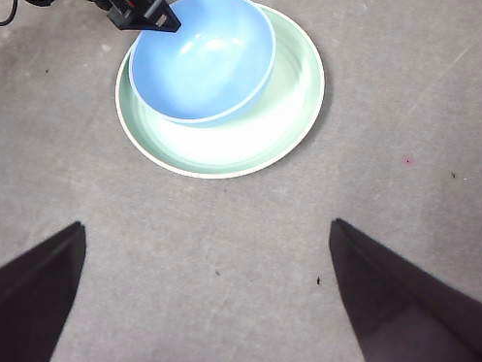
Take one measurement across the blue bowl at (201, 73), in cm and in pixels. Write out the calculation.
Actual span ~ 13.5 cm
Edge pixels: (152, 108), (260, 10)
Apparent span = sqrt((260 - 152)**2 + (108 - 10)**2) = 146 px
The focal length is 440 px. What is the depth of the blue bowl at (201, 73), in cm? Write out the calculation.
Depth = focal length * actual span / apparent span = 440 * 13.5 / 146 = 40.7 cm
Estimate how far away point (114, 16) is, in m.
0.381
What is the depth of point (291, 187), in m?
0.389
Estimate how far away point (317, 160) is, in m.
0.398
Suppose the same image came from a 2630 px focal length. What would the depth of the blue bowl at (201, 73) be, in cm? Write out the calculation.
Depth = focal length * actual span / apparent span = 2630 * 13.5 / 146 = 243.2 cm
